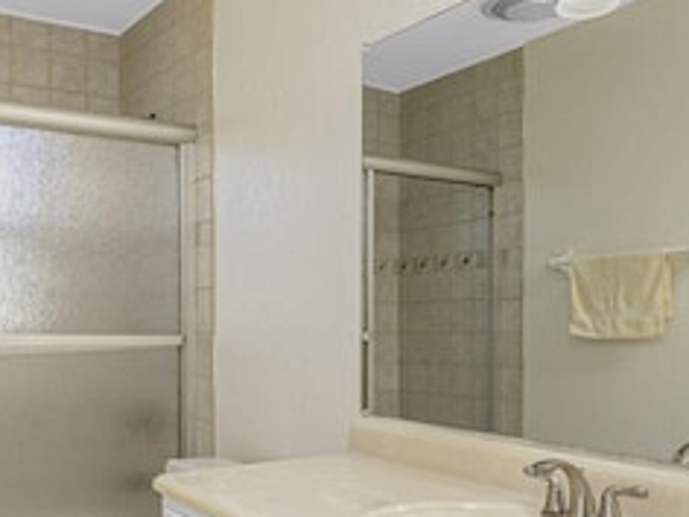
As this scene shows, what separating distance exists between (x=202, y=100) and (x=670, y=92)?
70.0 inches

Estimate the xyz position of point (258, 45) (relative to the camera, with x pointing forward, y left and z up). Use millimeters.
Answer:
(2544, 280, 659)

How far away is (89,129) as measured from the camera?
8.75 feet

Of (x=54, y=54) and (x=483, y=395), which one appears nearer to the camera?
(x=483, y=395)

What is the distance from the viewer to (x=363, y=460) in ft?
6.28

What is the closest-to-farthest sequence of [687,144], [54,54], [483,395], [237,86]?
1. [687,144]
2. [483,395]
3. [237,86]
4. [54,54]

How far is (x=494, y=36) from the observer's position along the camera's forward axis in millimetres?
1771

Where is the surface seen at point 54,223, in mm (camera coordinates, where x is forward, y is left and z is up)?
(2621, 978, 112)

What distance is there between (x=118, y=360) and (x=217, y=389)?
362 mm

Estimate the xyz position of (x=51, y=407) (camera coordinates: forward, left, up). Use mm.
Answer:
(2532, 970, -492)

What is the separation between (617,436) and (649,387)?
109 millimetres

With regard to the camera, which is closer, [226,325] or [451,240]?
[451,240]

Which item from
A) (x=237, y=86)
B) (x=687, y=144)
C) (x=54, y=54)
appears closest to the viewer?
(x=687, y=144)

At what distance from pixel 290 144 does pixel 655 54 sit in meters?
1.12

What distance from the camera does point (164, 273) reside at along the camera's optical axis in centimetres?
285

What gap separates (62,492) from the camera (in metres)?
2.52

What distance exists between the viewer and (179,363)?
284 cm

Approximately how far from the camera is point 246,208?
2554 mm

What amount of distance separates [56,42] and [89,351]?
146 cm

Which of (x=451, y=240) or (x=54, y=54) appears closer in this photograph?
(x=451, y=240)

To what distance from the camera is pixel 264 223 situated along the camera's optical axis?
2.47 m

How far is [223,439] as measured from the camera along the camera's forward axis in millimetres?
2615

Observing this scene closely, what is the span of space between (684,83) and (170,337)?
1.91 meters
